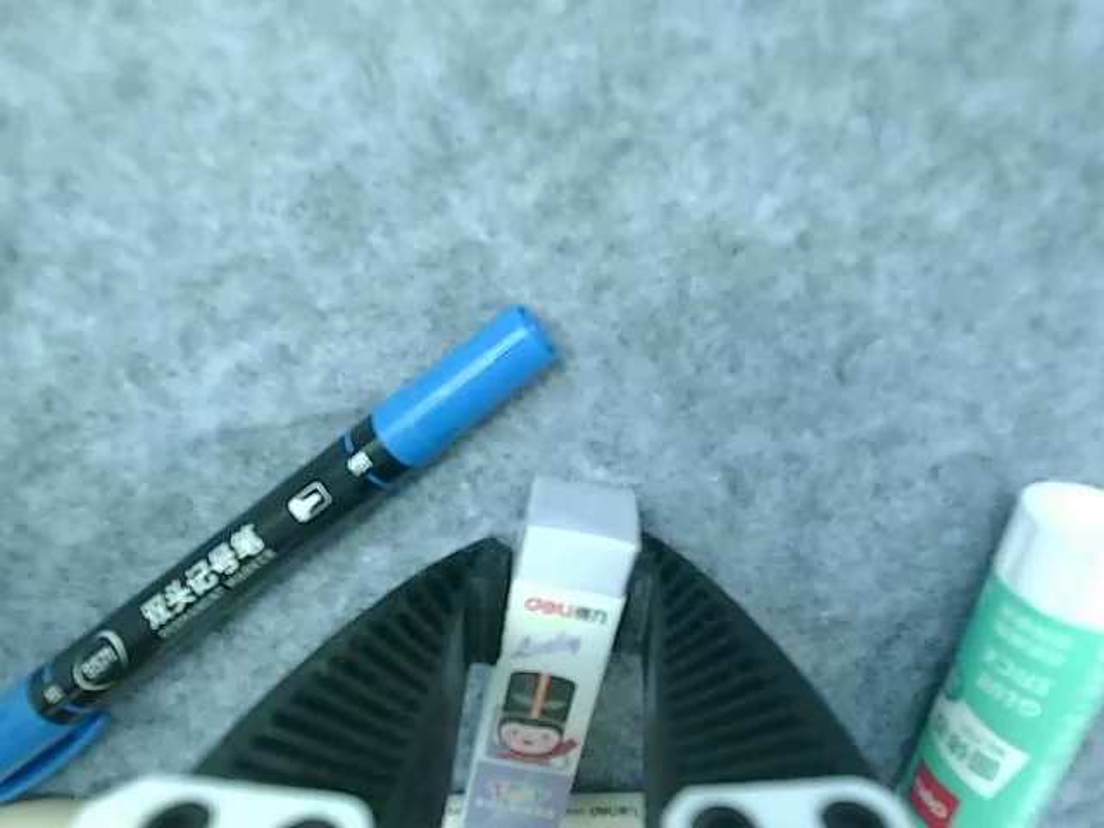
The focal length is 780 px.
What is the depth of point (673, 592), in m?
0.109
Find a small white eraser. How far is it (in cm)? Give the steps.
Pixel: (561, 664)
Edges: (501, 648), (603, 672)
Size in pixels = √((603 − 501)² + (672 − 648)²) = 105 px
Physical size ≈ 1.4 cm
Distance = focal length × physical size ÷ size in pixels = 780 × 1.4 ÷ 105 = 10.4 cm
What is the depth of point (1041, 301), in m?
0.103
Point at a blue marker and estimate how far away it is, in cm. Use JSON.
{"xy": [345, 475], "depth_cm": 10.5}
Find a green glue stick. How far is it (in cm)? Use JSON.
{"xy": [1016, 671], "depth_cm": 10.8}
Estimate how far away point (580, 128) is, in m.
0.096
